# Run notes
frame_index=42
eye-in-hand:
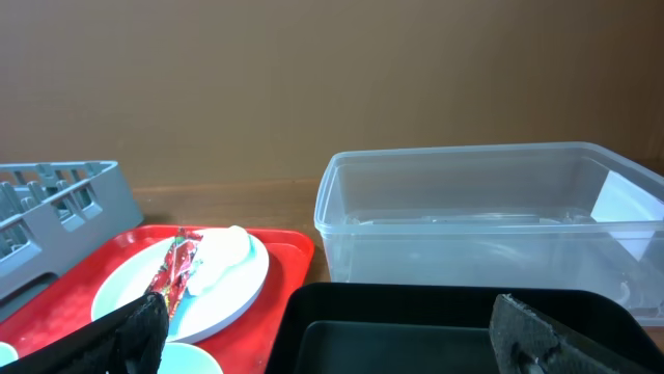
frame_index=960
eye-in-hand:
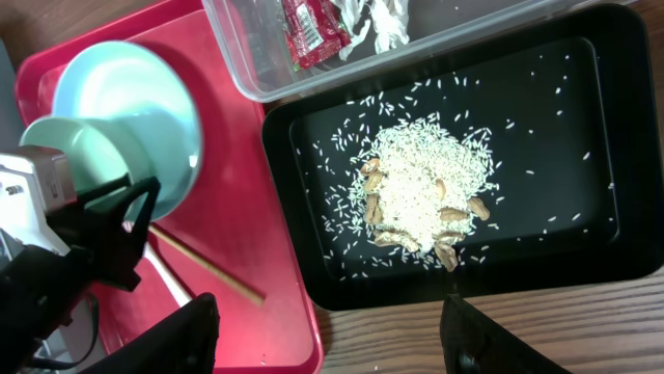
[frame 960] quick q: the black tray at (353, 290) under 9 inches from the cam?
No
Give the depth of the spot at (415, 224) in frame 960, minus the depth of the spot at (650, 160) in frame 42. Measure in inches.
-10.6 inches
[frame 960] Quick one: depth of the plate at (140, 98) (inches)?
13.7 inches
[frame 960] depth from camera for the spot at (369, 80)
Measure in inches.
11.1 inches
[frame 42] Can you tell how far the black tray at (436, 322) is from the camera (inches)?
12.1 inches
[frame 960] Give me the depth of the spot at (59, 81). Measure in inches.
13.9 inches
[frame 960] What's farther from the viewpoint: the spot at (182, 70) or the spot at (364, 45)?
The spot at (182, 70)
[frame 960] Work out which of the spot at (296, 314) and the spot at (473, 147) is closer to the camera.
The spot at (473, 147)
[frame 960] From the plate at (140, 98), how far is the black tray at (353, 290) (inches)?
11.5 inches
